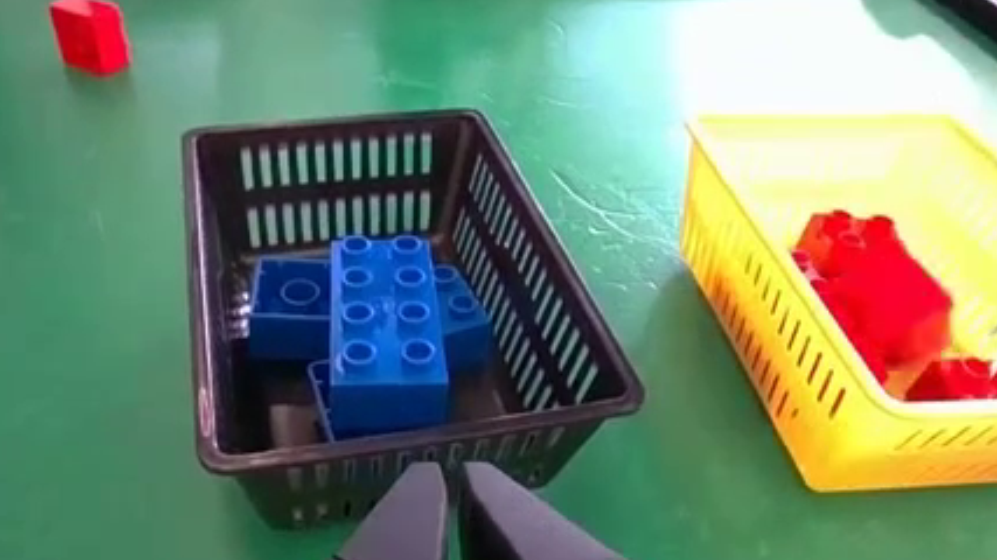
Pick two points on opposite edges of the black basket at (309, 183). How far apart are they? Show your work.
Real size ≈ 10.7 cm
Edge pixels: (193, 332), (591, 302)
Size in the image = √((591 − 193)² + (332 − 302)²) = 399 px
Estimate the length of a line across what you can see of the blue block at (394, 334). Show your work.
Real size ≈ 3.0 cm
Edge pixels: (332, 334), (442, 334)
Size in the image = 442 − 332 = 110 px
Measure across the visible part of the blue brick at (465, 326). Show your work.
Real size ≈ 3.5 cm
Edge pixels: (458, 273), (472, 370)
Size in the image = √((472 − 458)² + (370 − 273)²) = 98 px
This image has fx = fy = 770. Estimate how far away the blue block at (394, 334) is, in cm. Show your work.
Depth = focal length × real size ÷ size in the image = 770 × 3.0 ÷ 110 = 21.0 cm
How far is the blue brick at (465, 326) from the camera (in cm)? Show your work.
Depth = focal length × real size ÷ size in the image = 770 × 3.5 ÷ 98 = 27.5 cm
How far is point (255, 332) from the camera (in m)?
0.24
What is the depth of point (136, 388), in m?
0.26
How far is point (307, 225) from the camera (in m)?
0.30
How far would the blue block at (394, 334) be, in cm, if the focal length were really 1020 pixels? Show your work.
Depth = focal length × real size ÷ size in the image = 1020 × 3.0 ÷ 110 = 27.8 cm
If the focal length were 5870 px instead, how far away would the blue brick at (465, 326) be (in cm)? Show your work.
Depth = focal length × real size ÷ size in the image = 5870 × 3.5 ÷ 98 = 209.6 cm
